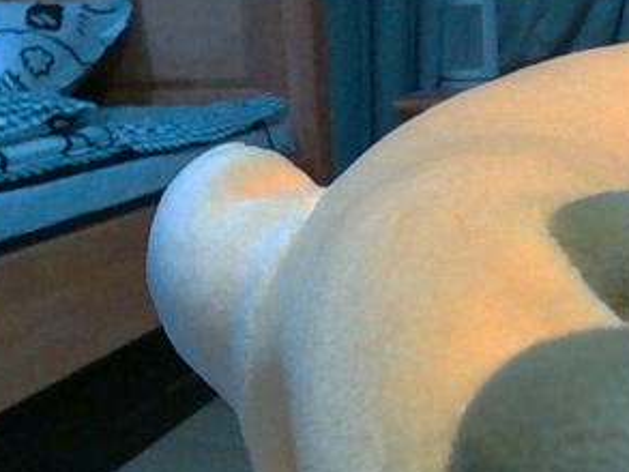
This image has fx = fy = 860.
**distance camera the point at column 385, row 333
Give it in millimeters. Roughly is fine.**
Roughly 69 millimetres from the viewpoint.

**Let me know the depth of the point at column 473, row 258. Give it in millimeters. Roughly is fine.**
I'd estimate 72 millimetres.

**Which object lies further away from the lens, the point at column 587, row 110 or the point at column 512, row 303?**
The point at column 587, row 110 lies farther out.

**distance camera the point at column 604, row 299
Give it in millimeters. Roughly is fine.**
68 millimetres.

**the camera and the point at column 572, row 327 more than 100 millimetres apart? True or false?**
False

